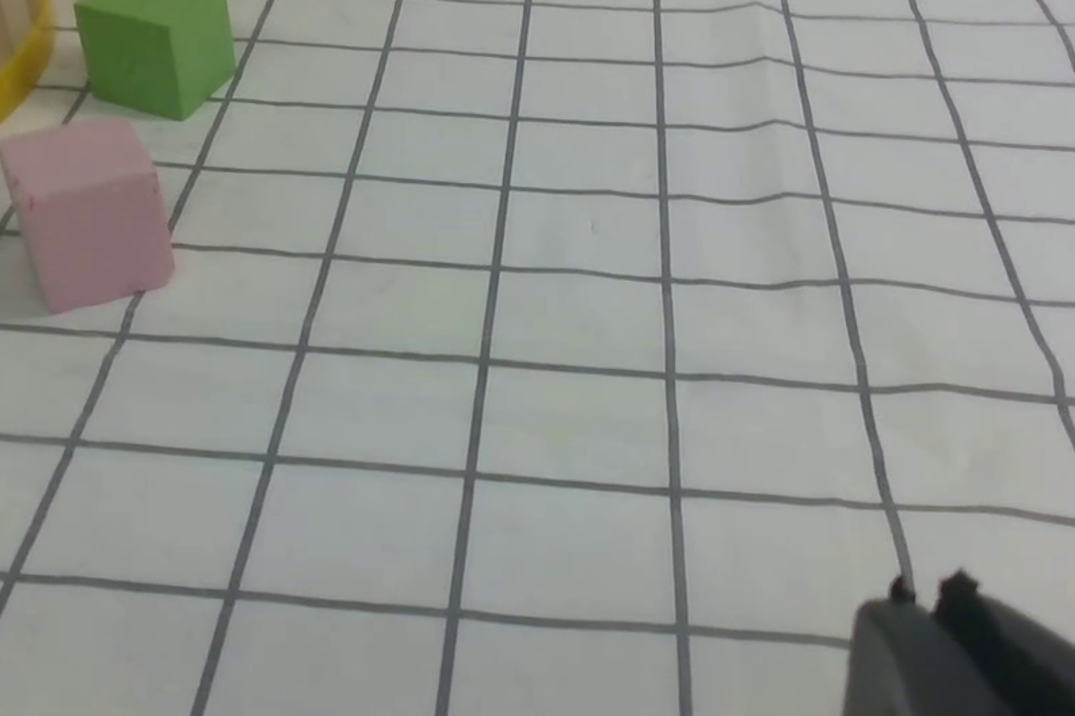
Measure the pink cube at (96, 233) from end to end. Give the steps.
Physical size ≈ 4.8 cm
Endpoints: (67, 125), (115, 299)
Size in pixels = √((115 − 67)² + (299 − 125)²) = 180 px
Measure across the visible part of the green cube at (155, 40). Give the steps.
Physical size ≈ 4.8 cm
Endpoints: (83, 52), (229, 29)
Size in pixels = √((229 − 83)² + (52 − 29)²) = 148 px
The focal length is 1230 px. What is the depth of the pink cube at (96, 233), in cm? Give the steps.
Distance from the camera = focal length × physical size ÷ size in pixels = 1230 × 4.8 ÷ 180 = 32.8 cm
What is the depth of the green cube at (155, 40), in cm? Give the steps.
Distance from the camera = focal length × physical size ÷ size in pixels = 1230 × 4.8 ÷ 148 = 39.9 cm
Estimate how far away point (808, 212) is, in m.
0.374
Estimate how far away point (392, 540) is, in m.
0.283
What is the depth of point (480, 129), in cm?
40.7
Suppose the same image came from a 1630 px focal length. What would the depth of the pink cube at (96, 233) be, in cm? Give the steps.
Distance from the camera = focal length × physical size ÷ size in pixels = 1630 × 4.8 ÷ 180 = 43.5 cm
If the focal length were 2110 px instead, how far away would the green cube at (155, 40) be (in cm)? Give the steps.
Distance from the camera = focal length × physical size ÷ size in pixels = 2110 × 4.8 ÷ 148 = 68.4 cm
